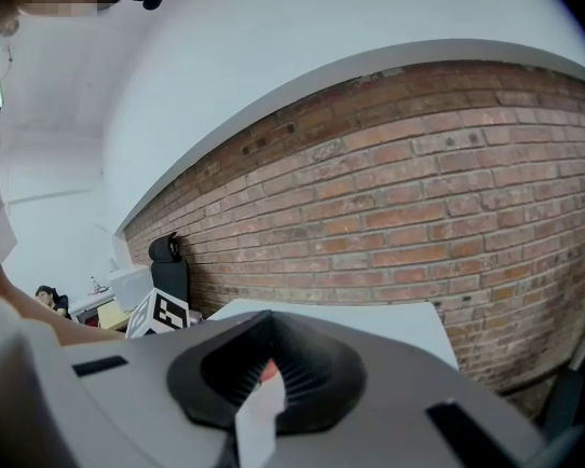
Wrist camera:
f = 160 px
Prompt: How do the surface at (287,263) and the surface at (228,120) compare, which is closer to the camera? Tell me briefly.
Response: It looks like the surface at (228,120) is nearer.

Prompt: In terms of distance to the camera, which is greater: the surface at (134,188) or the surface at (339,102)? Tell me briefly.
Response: My answer is the surface at (134,188).

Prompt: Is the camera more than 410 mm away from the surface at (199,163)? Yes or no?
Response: Yes

